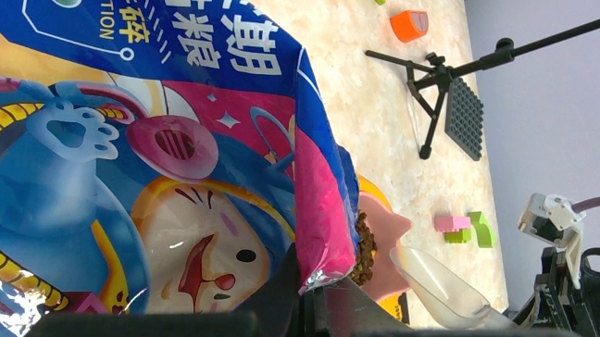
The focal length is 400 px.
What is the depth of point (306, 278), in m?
0.10
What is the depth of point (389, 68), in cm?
59.7
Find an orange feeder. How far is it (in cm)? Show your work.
Position in the image: (409, 22)
Edges: (393, 31), (427, 18)
Span in the image = √((427 − 393)² + (31 − 18)²) = 36 px
Physical span ≈ 5.7 cm
Depth = focal length × physical span ÷ span in the image = 400 × 5.7 ÷ 36 = 63.3 cm
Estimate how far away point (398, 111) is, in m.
0.60
